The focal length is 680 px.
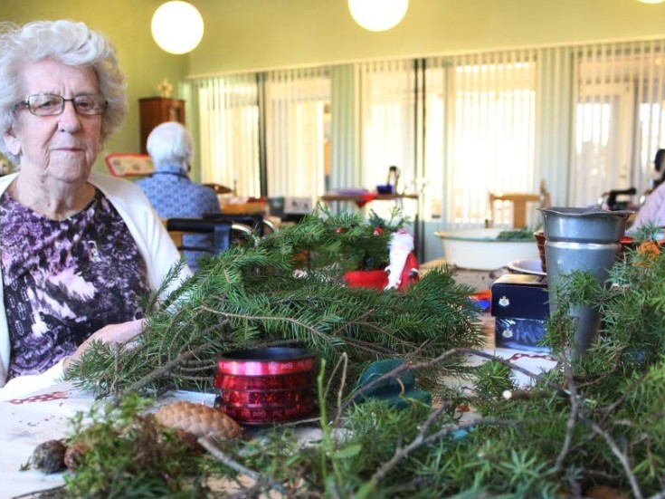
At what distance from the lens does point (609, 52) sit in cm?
644

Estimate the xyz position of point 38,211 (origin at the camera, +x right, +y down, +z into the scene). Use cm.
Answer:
(-63, -8, 144)

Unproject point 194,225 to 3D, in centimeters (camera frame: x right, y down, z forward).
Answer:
(-40, -7, 198)

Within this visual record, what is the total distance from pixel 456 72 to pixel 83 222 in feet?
19.4

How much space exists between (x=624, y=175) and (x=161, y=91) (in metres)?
4.68

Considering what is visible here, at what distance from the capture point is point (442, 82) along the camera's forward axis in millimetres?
6931

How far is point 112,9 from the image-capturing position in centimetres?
683

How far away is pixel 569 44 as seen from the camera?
254 inches

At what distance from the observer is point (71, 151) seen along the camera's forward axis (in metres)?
1.41

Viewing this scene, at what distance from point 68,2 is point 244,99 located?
86.1 inches

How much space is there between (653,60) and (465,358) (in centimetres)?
636

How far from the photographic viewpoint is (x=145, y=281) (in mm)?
1535

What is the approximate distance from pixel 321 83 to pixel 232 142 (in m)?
1.28

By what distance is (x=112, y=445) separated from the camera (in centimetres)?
47

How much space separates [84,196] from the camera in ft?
5.01

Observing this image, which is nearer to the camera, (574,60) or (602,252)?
(602,252)

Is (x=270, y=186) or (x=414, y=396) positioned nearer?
(x=414, y=396)

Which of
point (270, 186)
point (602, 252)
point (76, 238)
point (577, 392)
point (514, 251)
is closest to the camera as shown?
point (577, 392)

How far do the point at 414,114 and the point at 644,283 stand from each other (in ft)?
21.6

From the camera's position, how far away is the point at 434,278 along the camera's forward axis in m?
1.02

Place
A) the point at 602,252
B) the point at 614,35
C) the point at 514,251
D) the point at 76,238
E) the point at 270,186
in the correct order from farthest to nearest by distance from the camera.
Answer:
1. the point at 270,186
2. the point at 614,35
3. the point at 514,251
4. the point at 76,238
5. the point at 602,252

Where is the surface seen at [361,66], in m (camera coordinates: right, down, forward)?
(0.30, -1.91, 7.17)

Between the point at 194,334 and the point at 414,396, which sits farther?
the point at 194,334
